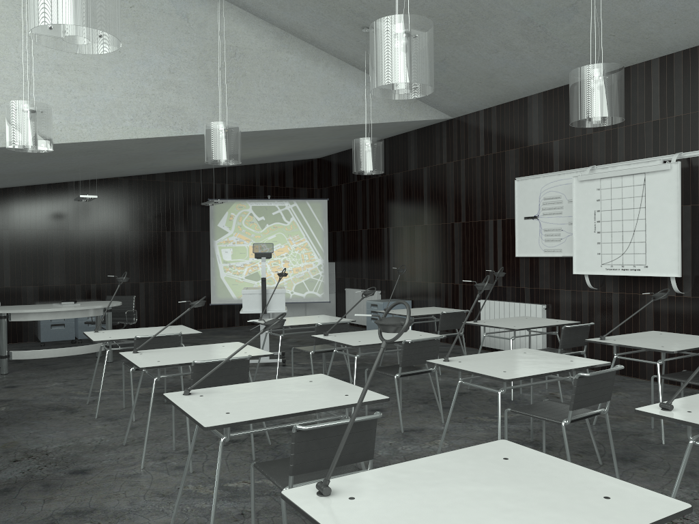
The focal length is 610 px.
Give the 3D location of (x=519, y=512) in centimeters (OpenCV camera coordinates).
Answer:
(45, 67, 161)

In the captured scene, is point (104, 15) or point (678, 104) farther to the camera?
point (678, 104)

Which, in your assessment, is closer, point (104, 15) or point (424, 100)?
point (104, 15)

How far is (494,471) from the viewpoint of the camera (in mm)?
1909

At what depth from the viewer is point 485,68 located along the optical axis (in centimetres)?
708

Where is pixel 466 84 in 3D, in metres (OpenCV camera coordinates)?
(1.47, -2.22, 7.59)

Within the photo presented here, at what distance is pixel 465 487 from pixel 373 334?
332 centimetres

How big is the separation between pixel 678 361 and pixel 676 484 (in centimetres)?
381

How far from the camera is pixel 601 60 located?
635 cm

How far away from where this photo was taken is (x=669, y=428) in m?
4.55

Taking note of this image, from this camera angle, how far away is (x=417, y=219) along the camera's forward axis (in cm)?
939

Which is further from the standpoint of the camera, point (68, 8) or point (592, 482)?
point (68, 8)

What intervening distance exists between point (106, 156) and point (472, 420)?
5.41 meters

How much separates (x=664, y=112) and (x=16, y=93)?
249 inches

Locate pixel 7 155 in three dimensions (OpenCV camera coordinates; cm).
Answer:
(-356, -111, 632)

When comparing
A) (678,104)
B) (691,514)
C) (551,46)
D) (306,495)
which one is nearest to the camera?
(306,495)

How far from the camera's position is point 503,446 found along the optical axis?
2.15 meters

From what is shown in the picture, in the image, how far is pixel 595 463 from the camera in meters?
3.82

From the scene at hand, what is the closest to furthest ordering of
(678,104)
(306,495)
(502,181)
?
(306,495) → (678,104) → (502,181)

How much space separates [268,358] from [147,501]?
3.94m

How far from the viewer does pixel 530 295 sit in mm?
7479

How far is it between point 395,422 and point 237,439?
1243 millimetres

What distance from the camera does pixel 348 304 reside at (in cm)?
1106
